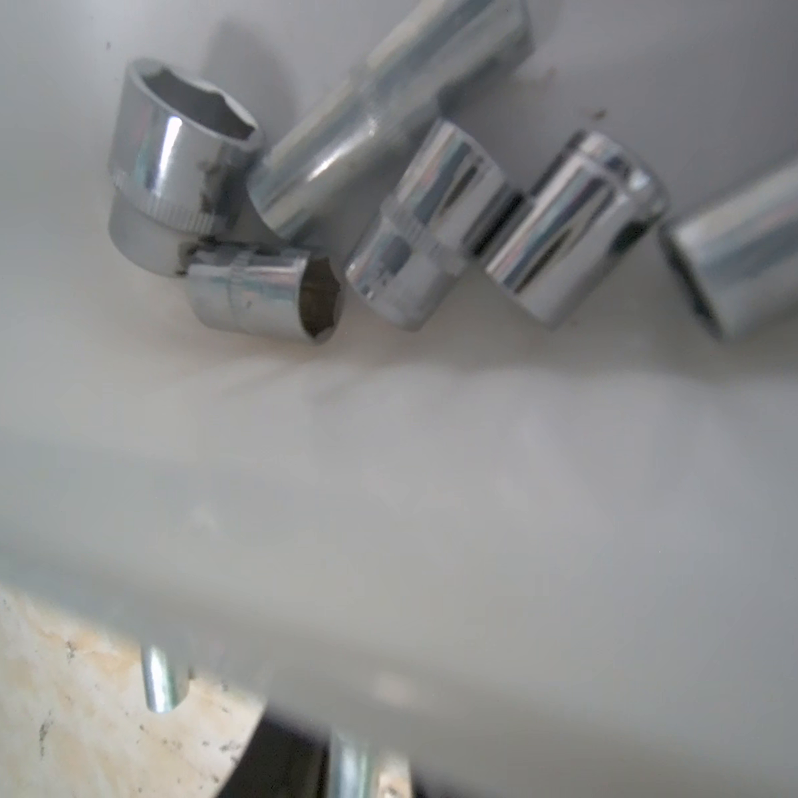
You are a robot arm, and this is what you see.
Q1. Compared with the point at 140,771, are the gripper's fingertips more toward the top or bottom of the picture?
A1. Top.

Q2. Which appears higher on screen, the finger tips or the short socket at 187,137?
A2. The short socket at 187,137.

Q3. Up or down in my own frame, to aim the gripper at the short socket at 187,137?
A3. Up.

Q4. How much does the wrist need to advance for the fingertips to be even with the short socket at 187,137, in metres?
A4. Approximately 0.020 m.

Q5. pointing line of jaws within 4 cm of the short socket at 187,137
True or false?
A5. False.

